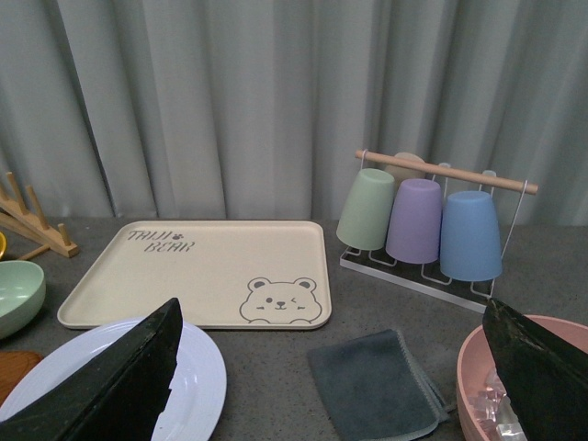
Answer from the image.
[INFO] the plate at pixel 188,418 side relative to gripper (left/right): Left.
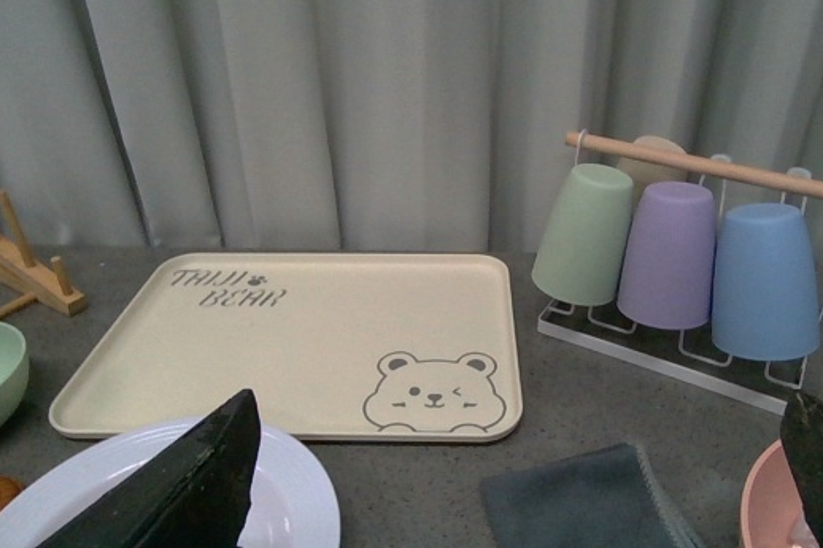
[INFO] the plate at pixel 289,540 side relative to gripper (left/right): Left.
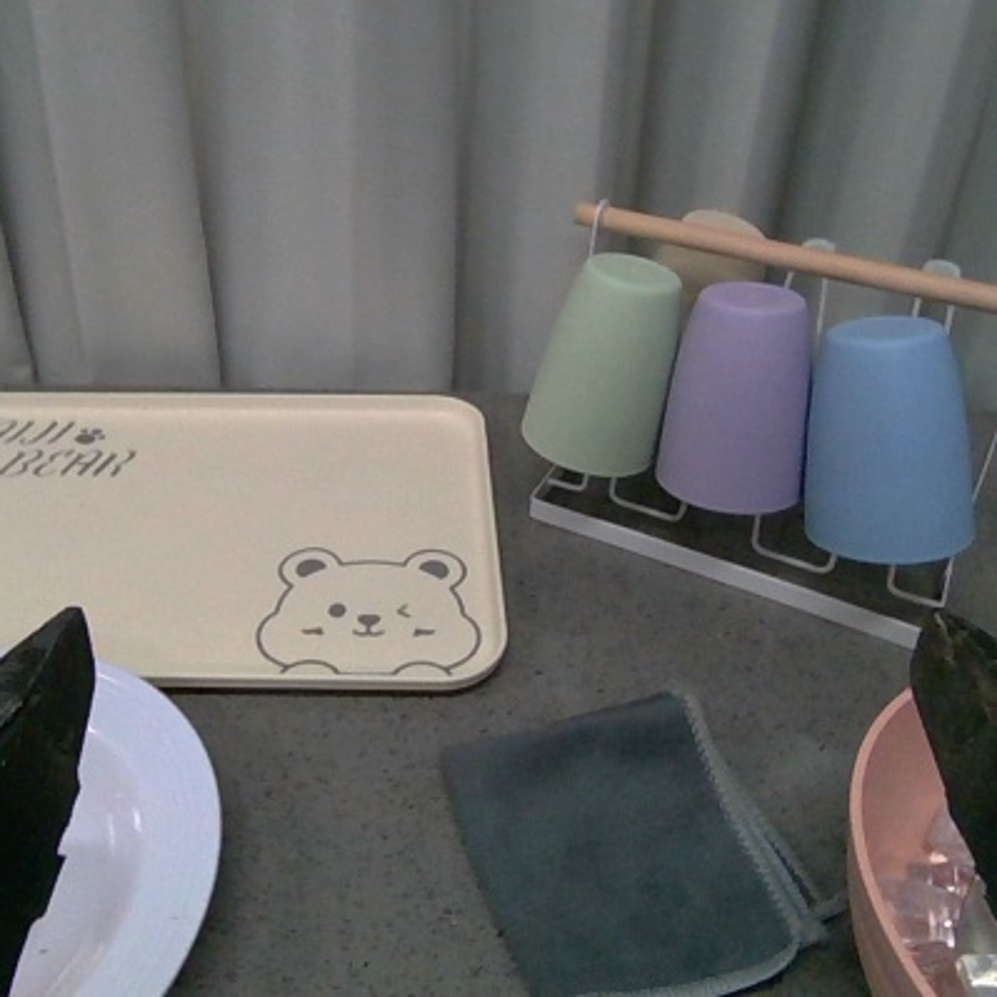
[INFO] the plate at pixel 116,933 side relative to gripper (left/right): Left.
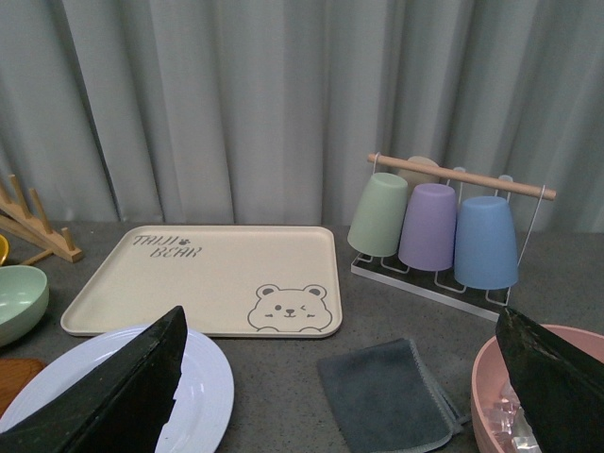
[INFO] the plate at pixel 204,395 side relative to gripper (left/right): Left.
